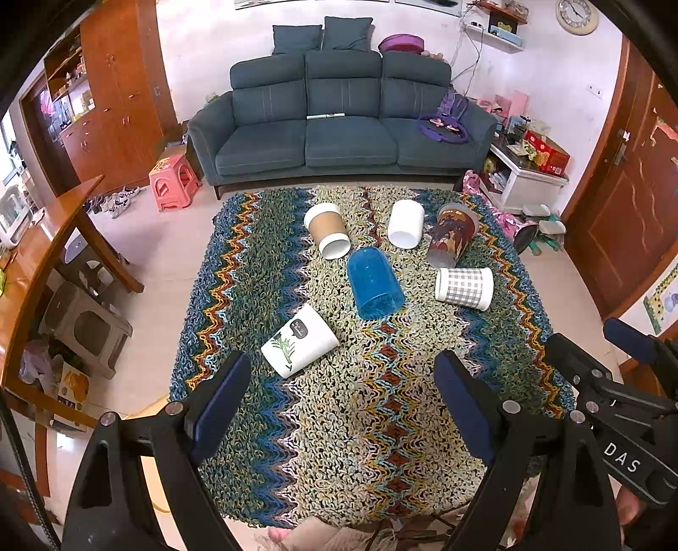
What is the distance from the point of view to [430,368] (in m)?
0.33

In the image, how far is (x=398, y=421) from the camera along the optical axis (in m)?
0.29

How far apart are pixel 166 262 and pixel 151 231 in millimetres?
439

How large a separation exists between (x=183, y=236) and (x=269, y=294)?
4.484ft

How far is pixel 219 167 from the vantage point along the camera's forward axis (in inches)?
53.62

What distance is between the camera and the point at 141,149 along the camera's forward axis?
5.067ft

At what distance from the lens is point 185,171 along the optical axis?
60.01 inches

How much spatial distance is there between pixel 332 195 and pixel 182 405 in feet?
1.80

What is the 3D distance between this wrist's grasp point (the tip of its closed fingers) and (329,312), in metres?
0.26

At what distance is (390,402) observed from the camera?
306 millimetres

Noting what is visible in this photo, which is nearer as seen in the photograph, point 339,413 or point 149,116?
point 339,413

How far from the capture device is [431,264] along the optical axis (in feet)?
1.43

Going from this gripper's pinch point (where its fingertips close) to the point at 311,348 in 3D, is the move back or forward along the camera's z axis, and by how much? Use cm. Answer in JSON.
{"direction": "forward", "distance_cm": 16.8}

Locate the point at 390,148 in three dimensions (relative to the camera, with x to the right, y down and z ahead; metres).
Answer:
(0.303, -0.806, 1.394)

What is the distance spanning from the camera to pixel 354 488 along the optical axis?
23.9cm

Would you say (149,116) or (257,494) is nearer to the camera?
(257,494)

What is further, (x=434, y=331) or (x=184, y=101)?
(x=184, y=101)

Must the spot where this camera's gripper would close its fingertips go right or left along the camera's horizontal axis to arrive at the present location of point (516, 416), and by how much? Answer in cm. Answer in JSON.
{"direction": "right", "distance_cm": 5.8}

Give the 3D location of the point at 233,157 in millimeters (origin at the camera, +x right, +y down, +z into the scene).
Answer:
(-642, -761, 1347)

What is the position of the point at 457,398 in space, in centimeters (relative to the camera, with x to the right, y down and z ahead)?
(4.4, 4.3, 8.3)

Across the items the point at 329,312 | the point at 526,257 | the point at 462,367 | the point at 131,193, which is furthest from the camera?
the point at 131,193

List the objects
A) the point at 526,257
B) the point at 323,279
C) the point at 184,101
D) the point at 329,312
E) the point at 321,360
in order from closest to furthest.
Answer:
1. the point at 321,360
2. the point at 329,312
3. the point at 323,279
4. the point at 526,257
5. the point at 184,101

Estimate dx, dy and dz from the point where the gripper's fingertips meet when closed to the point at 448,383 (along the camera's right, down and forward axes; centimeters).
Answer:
(4.3, 0.5, -3.8)

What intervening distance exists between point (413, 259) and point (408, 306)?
99mm

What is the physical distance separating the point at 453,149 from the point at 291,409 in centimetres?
165.6

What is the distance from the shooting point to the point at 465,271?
361mm

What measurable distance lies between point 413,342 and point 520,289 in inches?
10.28
